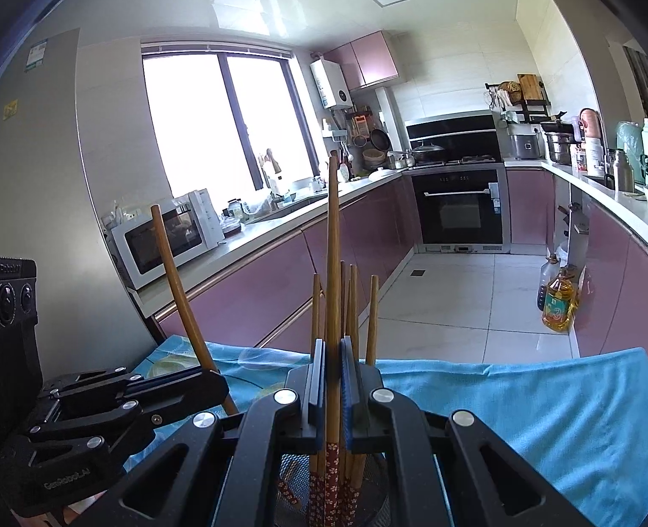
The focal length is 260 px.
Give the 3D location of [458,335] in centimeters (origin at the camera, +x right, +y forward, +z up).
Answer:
(75.6, 127.8, -39.1)

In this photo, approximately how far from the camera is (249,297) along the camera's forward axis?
94.0 cm

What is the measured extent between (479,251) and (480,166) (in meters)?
0.750

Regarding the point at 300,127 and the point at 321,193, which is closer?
the point at 321,193

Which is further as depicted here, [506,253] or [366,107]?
[366,107]

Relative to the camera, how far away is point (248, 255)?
0.955 metres

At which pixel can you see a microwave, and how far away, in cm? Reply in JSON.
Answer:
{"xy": [183, 230], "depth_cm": 89.0}

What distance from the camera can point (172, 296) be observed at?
0.704 metres

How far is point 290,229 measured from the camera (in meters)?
1.116

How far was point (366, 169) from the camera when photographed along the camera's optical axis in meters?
2.606

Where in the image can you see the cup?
[371, 524]

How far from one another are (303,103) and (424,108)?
1218 millimetres

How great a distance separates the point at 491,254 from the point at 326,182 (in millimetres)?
1620

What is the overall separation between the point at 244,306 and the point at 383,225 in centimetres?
128.3

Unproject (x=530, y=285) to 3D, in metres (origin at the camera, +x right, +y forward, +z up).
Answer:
(1.450, 1.398, -0.121)

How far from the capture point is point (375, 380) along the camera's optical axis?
88 mm

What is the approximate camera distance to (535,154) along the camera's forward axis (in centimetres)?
147.2

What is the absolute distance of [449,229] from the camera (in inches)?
83.36

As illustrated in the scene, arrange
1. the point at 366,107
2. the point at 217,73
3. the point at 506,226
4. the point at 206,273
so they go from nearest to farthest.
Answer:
the point at 206,273 → the point at 217,73 → the point at 506,226 → the point at 366,107

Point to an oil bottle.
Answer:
(560, 303)
